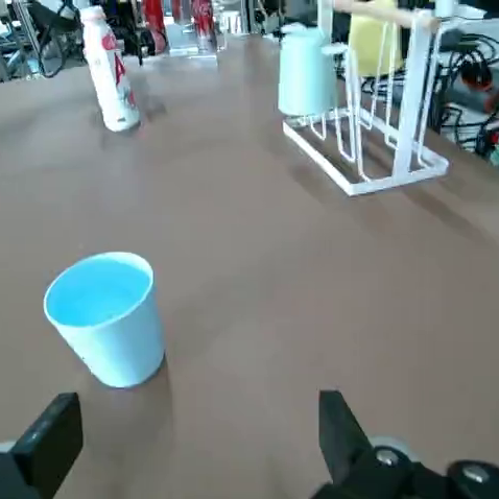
Input: Suppose a half-photo thumbnail must include the cup. Which half, left or right, should it show?
Output: Left
Input: If the robot grabbed at the view's centre and missed the bottle near (x=116, y=99), which way should the next attempt move, left or right?
Output: Left
Input: If something struck the bottle near (x=116, y=99) on its right as seen in the photo, would the bottle near (x=116, y=99) move toward the middle or the edge of the frame?
Output: The edge
Input: A graduated filter darkens the photo progressively toward its top edge. Which of the cup or the bottle near (x=116, y=99) gets darkened more?
Output: The bottle
Input: As a diptych made by cutting this image in two, which panel shows the cup, left or right?
Output: Left
